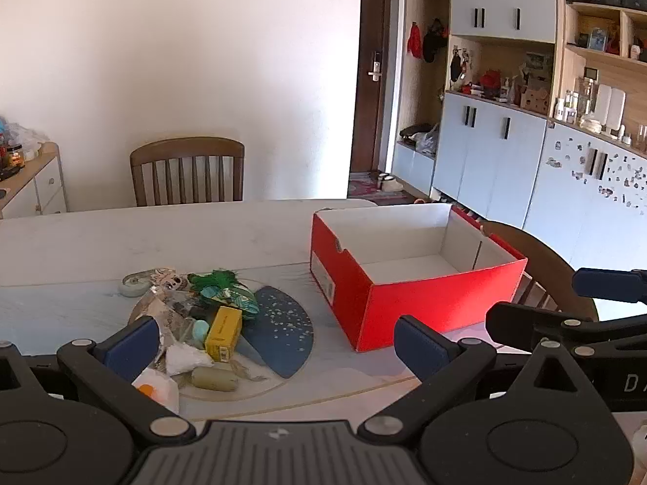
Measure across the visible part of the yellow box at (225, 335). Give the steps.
Actual size ≈ 3.7 cm
Edge pixels: (209, 330), (238, 339)
Size in pixels = √((238 - 209)² + (339 - 330)²) = 30 px
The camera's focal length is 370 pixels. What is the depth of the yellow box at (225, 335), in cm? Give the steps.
Distance = focal length × actual size / size in pixels = 370 × 3.7 / 30 = 45.6 cm
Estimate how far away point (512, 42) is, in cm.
182.9
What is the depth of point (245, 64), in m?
1.345
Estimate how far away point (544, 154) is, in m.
1.668
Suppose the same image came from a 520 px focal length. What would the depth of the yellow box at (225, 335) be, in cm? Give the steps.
Distance = focal length × actual size / size in pixels = 520 × 3.7 / 30 = 64.1 cm
